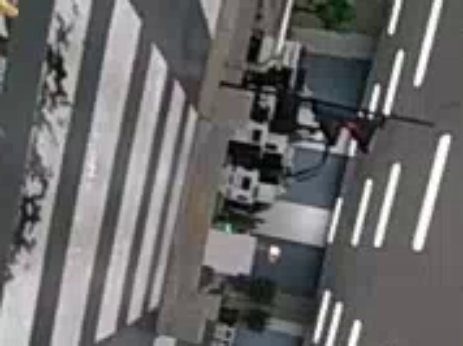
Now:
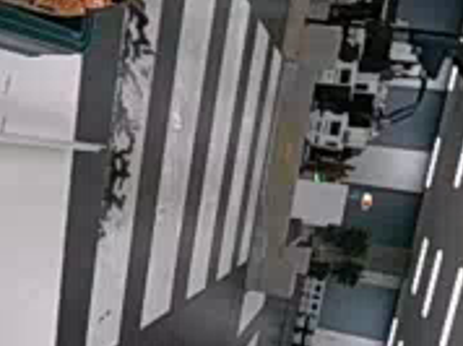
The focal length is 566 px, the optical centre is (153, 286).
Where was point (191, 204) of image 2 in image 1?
[102, 251]
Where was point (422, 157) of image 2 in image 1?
[326, 214]
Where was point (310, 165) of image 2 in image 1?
[223, 216]
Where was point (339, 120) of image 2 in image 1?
[250, 176]
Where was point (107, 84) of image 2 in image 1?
[22, 133]
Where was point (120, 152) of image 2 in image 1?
[32, 197]
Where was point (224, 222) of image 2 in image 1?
[136, 268]
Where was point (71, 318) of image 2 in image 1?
out of view
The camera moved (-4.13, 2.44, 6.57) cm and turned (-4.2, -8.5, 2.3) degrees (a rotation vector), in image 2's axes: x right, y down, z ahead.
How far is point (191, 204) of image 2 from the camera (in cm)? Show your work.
Match in image 1: (102, 251)
Lens distortion: small
With the camera's turn undone = (102, 251) rotated by (4.2, 8.5, -2.3) degrees = (184, 210)
Disparity in x = 184 − 191 = -7 px, too small to triangulate
Depth by eye ≈ 385.7 cm
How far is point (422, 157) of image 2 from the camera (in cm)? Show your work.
Match in image 1: (326, 214)
Lens distortion: small
With the camera's turn undone = (326, 214) rotated by (4.2, 8.5, -2.3) degrees = (422, 156)
Disparity in y = 156 − 157 = -1 px, too small to triangulate
Depth by eye ≈ 1381.2 cm
